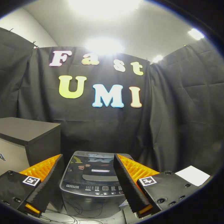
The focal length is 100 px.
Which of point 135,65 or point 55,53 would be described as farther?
point 135,65

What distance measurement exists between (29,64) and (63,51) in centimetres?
21.7

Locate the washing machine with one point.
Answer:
(92, 183)

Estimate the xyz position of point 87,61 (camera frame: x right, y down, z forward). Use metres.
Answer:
(-0.117, -0.310, 0.472)

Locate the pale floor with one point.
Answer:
(113, 219)

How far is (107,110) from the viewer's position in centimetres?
48.1

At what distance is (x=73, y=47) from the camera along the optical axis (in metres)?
0.464

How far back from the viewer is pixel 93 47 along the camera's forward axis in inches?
19.66

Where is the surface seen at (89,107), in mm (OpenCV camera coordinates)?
(-101, -21, 458)

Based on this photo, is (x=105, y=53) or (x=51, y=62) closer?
(x=51, y=62)

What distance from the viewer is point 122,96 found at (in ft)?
1.673

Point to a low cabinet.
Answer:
[14, 146]

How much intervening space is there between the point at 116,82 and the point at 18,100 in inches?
20.38

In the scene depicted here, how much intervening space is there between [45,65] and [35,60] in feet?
0.292

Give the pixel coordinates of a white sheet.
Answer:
(192, 175)

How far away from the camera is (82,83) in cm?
45.8

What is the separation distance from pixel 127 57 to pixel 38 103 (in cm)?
58.9

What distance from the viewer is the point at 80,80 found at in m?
0.457

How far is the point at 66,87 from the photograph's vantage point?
43.4cm

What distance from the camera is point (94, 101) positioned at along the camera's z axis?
467mm
